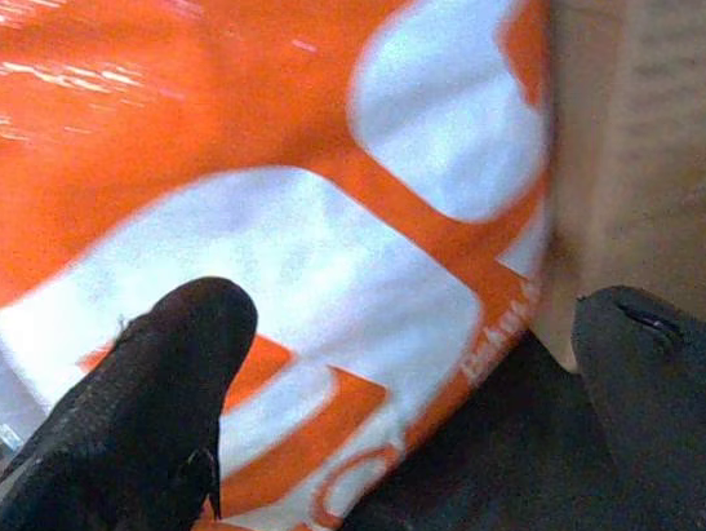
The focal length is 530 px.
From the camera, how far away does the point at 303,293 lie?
8.20 inches

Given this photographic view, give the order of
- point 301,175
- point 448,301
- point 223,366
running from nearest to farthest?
point 223,366, point 301,175, point 448,301

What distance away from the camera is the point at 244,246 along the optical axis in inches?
7.43

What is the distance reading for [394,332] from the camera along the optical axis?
246mm

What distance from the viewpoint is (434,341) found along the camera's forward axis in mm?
270

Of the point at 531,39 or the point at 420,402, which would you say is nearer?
the point at 531,39

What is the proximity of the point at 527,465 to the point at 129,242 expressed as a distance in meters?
0.263

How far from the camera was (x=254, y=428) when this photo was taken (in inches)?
8.98

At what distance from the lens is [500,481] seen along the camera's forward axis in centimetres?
31.1

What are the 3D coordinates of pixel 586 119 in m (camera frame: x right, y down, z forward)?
(0.120, -0.075, 0.267)

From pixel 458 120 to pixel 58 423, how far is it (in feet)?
0.610

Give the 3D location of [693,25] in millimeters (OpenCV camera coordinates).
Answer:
(151, -106, 228)

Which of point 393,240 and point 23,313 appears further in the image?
point 393,240

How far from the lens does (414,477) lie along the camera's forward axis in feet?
1.047

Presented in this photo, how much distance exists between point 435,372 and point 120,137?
19.5 cm

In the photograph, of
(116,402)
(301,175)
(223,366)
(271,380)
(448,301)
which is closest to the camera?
(116,402)

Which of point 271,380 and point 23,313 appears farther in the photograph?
point 271,380

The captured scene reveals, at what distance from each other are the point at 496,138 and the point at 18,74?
17.7cm

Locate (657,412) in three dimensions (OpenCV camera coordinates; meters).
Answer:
(0.042, 0.020, 0.071)

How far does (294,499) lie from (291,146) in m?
0.180

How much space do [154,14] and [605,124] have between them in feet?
0.692

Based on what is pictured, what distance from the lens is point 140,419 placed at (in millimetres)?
64

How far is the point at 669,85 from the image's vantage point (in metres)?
0.244
